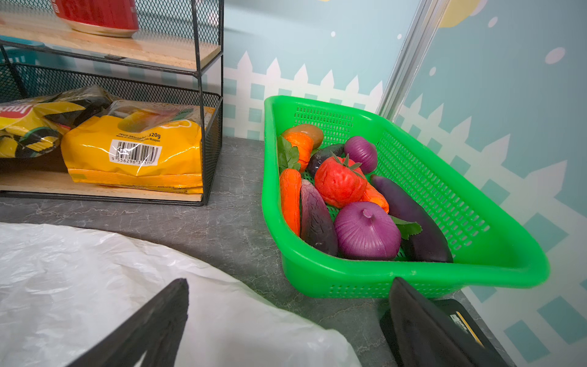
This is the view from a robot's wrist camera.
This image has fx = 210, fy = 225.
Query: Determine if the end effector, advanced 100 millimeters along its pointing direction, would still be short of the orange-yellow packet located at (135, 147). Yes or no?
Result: yes
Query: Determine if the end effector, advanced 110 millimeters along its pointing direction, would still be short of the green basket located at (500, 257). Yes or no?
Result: no
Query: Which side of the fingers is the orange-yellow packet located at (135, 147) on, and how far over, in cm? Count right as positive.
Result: -16.3
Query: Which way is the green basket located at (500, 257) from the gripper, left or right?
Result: right
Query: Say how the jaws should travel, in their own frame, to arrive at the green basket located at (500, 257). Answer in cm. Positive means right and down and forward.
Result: (20.6, 6.8, 7.9)
